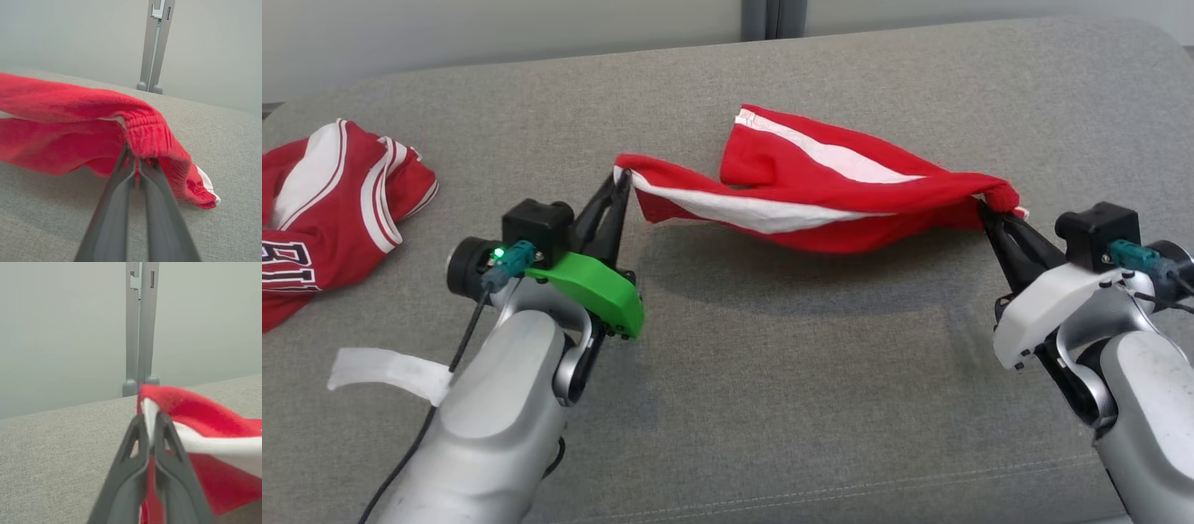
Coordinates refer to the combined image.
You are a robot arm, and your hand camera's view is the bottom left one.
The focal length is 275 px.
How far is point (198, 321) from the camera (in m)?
0.716
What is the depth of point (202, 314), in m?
0.710
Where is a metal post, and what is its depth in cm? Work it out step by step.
Position in the image: (146, 298)
Edge pixels: (126, 305), (156, 305)
Span in pixels = 156 − 126 = 30 px
Physical span ≈ 7.3 cm
Distance from the camera = focal length × physical span ÷ span in pixels = 275 × 7.3 ÷ 30 = 66.9 cm
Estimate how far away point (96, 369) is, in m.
0.677
